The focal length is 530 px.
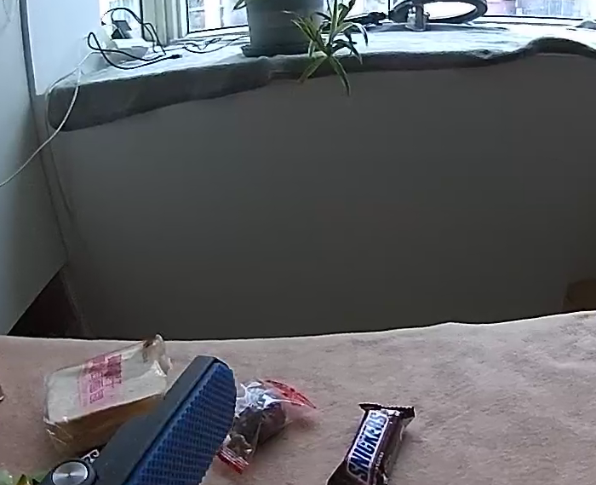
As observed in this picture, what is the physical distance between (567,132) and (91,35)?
0.982m

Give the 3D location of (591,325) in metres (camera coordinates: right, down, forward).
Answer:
(0.252, 0.076, 0.403)

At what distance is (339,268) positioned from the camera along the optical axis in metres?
0.913

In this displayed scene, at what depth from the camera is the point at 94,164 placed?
34.79 inches

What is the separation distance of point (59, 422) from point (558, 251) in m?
0.847

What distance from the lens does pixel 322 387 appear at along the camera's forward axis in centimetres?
40.3

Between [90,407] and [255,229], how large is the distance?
56.9 centimetres

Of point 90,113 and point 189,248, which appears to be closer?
point 90,113

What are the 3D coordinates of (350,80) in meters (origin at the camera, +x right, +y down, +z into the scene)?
(0.074, -0.247, 0.775)

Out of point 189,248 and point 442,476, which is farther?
point 189,248

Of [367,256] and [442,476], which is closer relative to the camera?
[442,476]

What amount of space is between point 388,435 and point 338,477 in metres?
0.044

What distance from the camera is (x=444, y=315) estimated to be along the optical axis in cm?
94.4

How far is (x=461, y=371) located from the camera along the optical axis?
39.1cm

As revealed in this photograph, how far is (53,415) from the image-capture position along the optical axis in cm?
35.1

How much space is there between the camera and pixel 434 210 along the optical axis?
2.798 ft

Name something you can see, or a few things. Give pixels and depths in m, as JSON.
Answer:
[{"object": "pink towel", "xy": [528, 443], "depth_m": 0.311}, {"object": "bagged bread slice", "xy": [105, 391], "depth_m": 0.360}]

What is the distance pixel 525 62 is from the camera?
73.1 cm
